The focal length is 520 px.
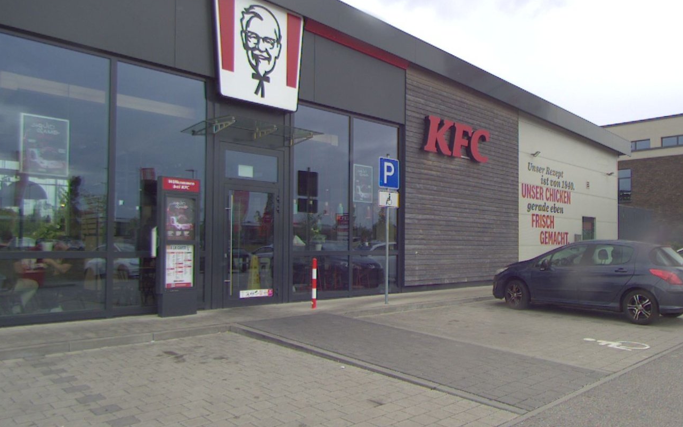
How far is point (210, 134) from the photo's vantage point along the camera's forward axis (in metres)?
10.0

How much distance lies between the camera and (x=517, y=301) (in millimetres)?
10896

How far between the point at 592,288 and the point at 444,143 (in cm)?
603

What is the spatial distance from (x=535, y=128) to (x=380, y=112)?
7703 mm

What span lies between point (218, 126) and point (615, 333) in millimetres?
7697

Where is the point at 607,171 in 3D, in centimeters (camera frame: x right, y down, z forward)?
(1162, -178, 2182)

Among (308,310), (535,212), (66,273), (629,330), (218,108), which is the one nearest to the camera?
(629,330)

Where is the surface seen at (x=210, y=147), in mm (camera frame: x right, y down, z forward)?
(-2374, -1165, 10041)

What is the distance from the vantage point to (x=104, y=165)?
8.87 metres

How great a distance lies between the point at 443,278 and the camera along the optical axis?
47.1 ft

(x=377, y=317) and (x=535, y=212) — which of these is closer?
(x=377, y=317)

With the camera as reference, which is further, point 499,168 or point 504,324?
point 499,168

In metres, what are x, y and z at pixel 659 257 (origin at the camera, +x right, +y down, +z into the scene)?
(5.68, 0.75, 8.80)

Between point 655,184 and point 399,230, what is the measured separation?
25354 mm

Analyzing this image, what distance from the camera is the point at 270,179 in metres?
10.8

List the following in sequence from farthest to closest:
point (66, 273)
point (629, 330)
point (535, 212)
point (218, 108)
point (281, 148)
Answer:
point (66, 273), point (535, 212), point (281, 148), point (218, 108), point (629, 330)

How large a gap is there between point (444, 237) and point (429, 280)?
1.22 meters

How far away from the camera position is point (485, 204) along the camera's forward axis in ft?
51.3

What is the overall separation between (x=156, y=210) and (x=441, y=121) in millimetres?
7925

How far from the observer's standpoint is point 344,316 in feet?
27.7

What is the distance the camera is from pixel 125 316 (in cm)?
828

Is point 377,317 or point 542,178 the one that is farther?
point 542,178

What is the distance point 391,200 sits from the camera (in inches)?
440
